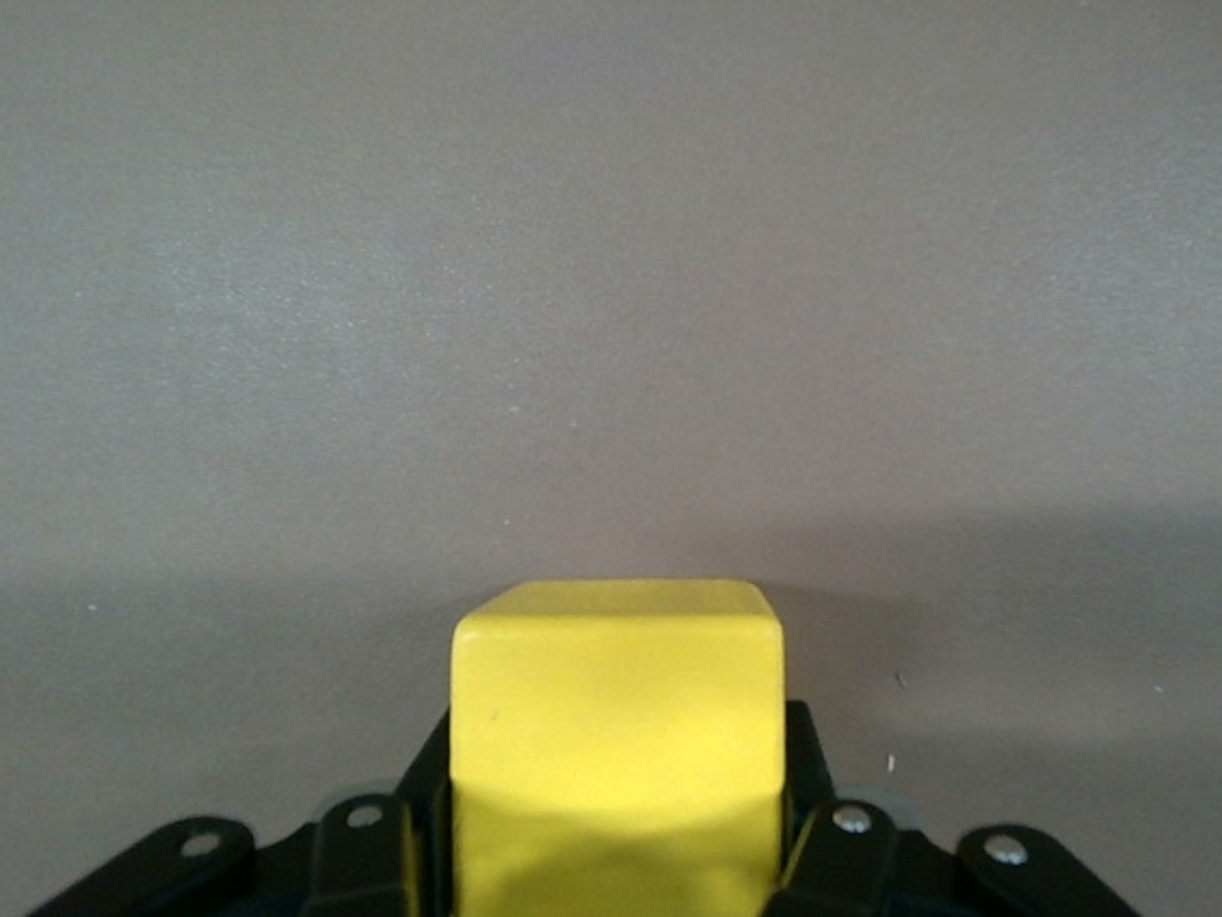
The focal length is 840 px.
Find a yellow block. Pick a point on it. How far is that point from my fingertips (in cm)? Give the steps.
Where the fingertips would meet: at (636, 747), depth ≈ 16.4 cm
Yellow block: at (621, 729), depth ≈ 11.7 cm
Ahead = object depth - fingertip depth = 11.7 - 16.4 = -4.7 cm
Right of the fingertips ≈ 0.1 cm
Down from the fingertips ≈ -2.0 cm
Distance = √(ahead² + right² + down²) = √((-4.7)² + 0.1² + (-2.0)²) = 5.1 cm
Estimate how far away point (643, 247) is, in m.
0.168
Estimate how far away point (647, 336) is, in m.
0.168
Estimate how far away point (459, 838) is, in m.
0.117
